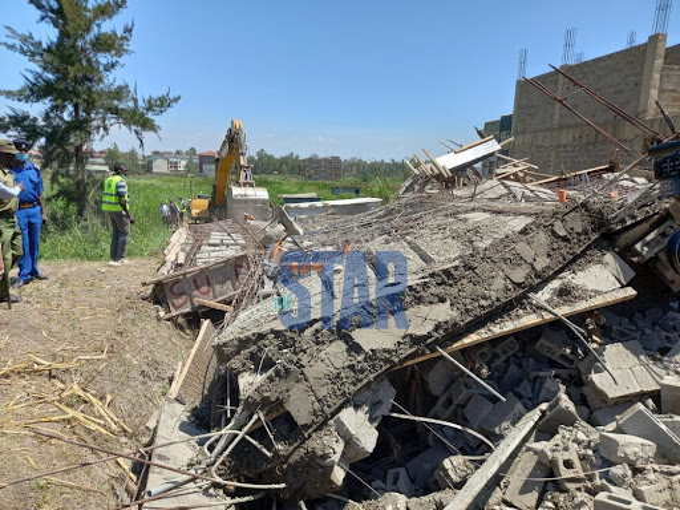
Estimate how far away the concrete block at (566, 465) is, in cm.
312.3
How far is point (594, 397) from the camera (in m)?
3.719
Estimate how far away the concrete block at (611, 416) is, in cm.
360.5
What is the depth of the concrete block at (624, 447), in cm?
303.7
